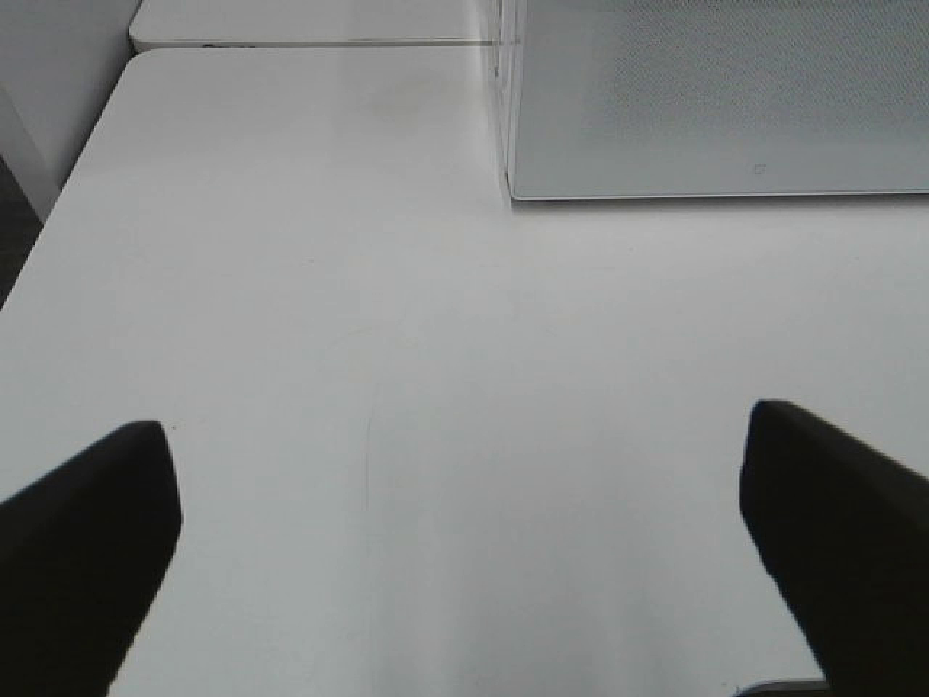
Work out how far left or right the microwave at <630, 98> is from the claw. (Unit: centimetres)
right by 11.5 cm

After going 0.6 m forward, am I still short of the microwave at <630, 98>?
no

